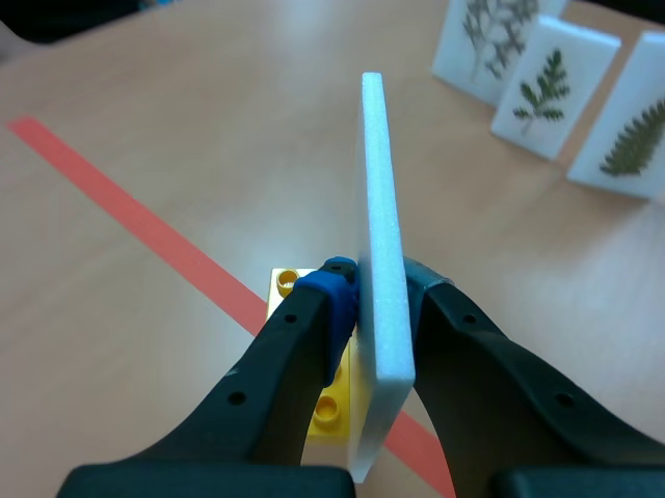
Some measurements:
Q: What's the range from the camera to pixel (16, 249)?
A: 25.7 cm
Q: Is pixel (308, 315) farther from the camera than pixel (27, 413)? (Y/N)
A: N
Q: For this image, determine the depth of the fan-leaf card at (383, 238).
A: 9.1 cm
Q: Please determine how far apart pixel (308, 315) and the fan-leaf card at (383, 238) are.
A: 2.5 cm
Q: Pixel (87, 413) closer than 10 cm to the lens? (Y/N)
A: N
